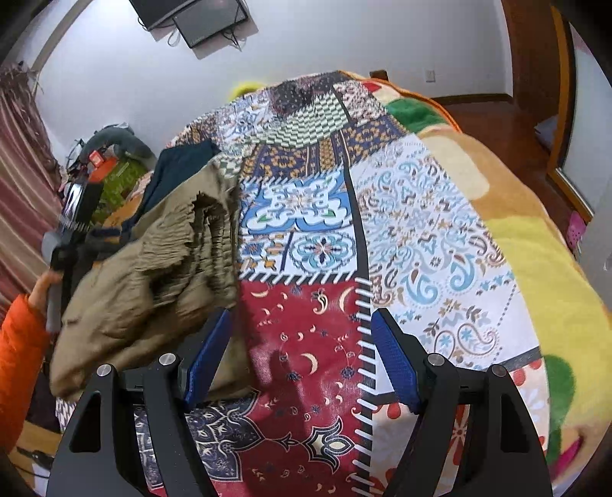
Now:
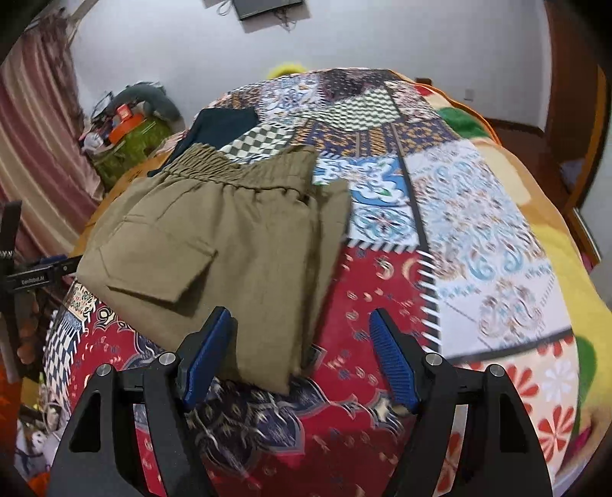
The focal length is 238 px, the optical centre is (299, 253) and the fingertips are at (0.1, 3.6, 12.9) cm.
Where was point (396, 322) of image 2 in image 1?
[330, 359]
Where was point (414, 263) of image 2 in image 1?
[351, 292]
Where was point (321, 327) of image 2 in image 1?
[256, 371]
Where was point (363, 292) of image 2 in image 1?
[297, 332]
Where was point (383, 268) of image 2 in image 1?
[319, 302]
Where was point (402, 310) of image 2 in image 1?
[337, 346]
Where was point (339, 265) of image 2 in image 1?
[274, 306]
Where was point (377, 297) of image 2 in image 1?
[310, 335]
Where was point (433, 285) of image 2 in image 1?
[369, 315]
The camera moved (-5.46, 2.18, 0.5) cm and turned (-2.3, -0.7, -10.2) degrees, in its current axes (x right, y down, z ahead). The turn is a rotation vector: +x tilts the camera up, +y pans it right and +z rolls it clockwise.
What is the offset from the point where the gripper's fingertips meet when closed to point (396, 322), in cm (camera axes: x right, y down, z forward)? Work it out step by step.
Match in image 1: (330, 359)
Lens distortion: too large to triangulate
Depth by eye ≈ 14.4 cm
Right of the camera ≈ 6.5 cm
Down from the camera ≈ 4.6 cm
From the fingertips = (right, down, depth) - fingertips = (6.5, 4.6, 14.4) - (0.1, 3.6, 12.9) = (6.4, 1.0, 1.5) cm
Is that point where the fingertips would close? no
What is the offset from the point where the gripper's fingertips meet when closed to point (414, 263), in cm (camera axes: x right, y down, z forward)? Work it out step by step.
Match in image 1: (351, 292)
Lens distortion: too large to triangulate
Depth by eye ≈ 17.1 cm
Right of the camera ≈ 9.1 cm
Down from the camera ≈ 0.8 cm
From the fingertips = (right, down, depth) - fingertips = (9.1, 0.8, 17.1) - (0.1, 3.6, 12.9) = (9.0, -2.8, 4.2) cm
Is that point where the fingertips would close? no
